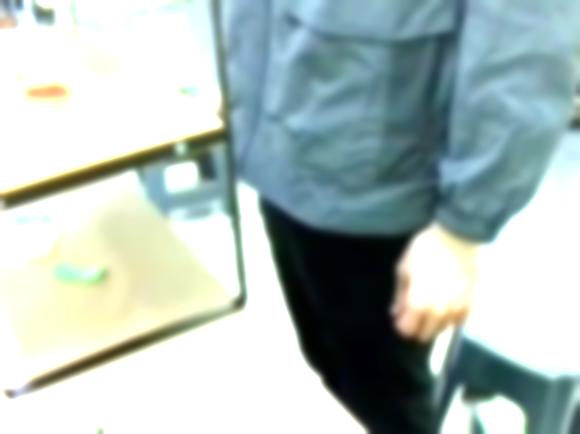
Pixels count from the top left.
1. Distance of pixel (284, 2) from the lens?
Roughly 630mm.
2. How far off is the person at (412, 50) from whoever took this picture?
About 575mm from the camera.
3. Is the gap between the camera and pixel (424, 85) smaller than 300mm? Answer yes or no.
No
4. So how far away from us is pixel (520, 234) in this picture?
2049mm, roughly.
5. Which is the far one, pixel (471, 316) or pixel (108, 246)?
Pixel (471, 316).
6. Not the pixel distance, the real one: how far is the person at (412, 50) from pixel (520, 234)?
Close to 1610mm.
